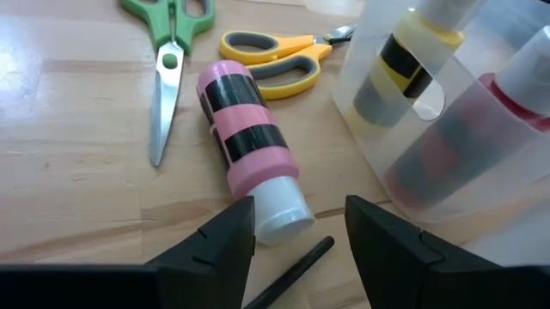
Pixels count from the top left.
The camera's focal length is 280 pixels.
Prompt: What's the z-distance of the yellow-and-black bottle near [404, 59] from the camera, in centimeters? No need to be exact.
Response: Roughly 15 cm from the viewpoint.

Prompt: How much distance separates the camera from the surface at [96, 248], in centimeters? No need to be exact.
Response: The camera is 11 cm from the surface at [96, 248].

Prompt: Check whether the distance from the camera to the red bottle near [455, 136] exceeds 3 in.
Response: yes

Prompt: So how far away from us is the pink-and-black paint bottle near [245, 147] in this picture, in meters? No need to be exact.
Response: Around 0.13 m.

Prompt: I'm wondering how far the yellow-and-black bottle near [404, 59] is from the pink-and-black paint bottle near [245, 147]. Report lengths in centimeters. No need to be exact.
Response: That's roughly 10 cm.

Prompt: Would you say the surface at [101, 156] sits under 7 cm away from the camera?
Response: no

